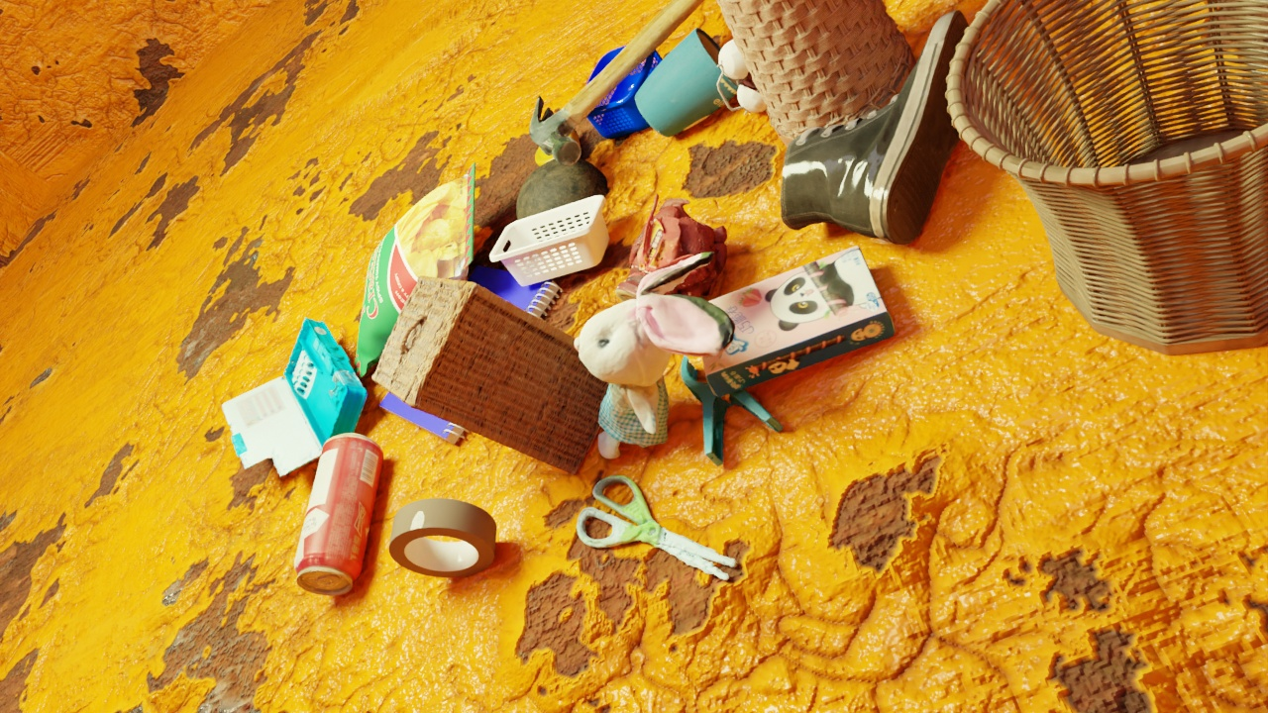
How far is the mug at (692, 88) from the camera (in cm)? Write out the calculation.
Endpoints: (643, 118), (719, 46)
Actual size ≈ 12.0 cm
Size in pixels = √((719 − 643)² + (118 − 46)²) = 105 px
Focal length ≈ 910 px
Depth = focal length × actual size ÷ size in pixels = 910 × 12.0 ÷ 105 = 104.0 cm
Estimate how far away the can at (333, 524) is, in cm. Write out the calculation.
Endpoints: (357, 433), (320, 593)
Actual size ≈ 17.5 cm
Size in pixels = √((357 − 320)² + (593 − 433)²) = 164 px
Depth = focal length × actual size ÷ size in pixels = 910 × 17.5 ÷ 164 = 97.1 cm
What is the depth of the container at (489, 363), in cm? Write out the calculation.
Endpoints: (389, 336), (598, 426)
Actual size ≈ 20.8 cm
Size in pixels = √((598 − 389)² + (426 − 336)²) = 228 px
Depth = focal length × actual size ÷ size in pixels = 910 × 20.8 ÷ 228 = 83.0 cm
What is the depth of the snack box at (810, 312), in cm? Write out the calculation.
Endpoints: (703, 358), (880, 295)
Actual size ≈ 15.7 cm
Size in pixels = √((880 − 703)² + (358 − 295)²) = 188 px
Depth = focal length × actual size ÷ size in pixels = 910 × 15.7 ÷ 188 = 76.0 cm
